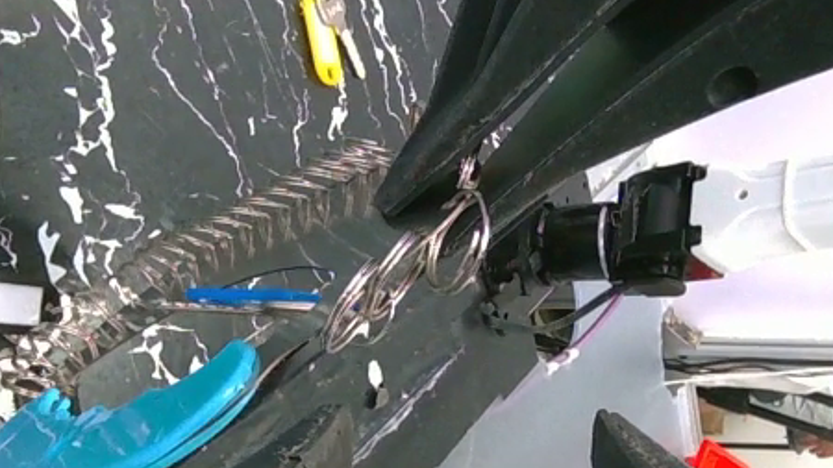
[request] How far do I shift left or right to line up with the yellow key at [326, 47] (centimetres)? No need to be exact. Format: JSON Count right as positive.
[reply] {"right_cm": -8}
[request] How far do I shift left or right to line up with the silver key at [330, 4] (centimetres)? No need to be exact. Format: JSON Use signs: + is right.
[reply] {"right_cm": -8}
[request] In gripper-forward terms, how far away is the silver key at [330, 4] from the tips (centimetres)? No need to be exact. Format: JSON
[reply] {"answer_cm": 30}
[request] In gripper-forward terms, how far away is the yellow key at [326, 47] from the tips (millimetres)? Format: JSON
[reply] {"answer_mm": 284}
